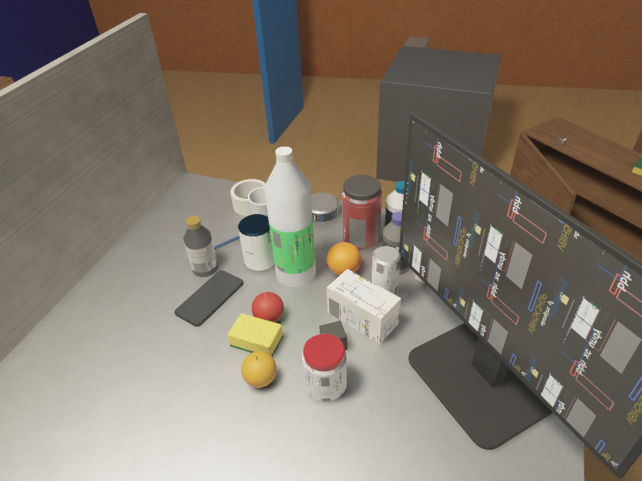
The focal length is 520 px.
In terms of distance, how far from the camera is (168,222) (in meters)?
1.290

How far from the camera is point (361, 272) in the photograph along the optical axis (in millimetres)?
1130

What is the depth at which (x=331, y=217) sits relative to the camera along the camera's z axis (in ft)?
4.134

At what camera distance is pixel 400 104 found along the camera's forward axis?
105.99 inches

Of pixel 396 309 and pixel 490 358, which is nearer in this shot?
pixel 490 358

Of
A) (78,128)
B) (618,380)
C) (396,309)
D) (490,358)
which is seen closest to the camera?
(618,380)

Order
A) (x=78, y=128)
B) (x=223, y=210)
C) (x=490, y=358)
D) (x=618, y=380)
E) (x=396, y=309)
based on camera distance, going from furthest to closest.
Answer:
1. (x=223, y=210)
2. (x=78, y=128)
3. (x=396, y=309)
4. (x=490, y=358)
5. (x=618, y=380)

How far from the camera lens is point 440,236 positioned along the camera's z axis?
0.856 m

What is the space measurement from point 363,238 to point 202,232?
354 mm

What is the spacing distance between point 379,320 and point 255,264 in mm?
327

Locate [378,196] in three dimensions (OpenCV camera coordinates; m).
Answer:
(0.123, -0.096, 1.110)

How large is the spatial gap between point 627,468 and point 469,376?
11.38 inches

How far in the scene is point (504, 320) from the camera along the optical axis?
0.779 m

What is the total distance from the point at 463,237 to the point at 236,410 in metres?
0.481

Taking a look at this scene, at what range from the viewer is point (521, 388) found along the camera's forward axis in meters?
0.890

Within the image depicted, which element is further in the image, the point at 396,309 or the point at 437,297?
the point at 437,297

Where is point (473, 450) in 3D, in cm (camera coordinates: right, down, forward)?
(24.3, 33.5, 82.0)

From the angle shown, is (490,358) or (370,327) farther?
(370,327)

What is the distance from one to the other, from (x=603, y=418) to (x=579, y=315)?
0.475ft

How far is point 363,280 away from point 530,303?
360mm

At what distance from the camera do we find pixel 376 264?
971 millimetres

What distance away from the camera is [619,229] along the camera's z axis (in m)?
2.013

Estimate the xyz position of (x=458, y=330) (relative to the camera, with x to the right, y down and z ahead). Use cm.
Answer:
(26.4, 17.3, 98.9)
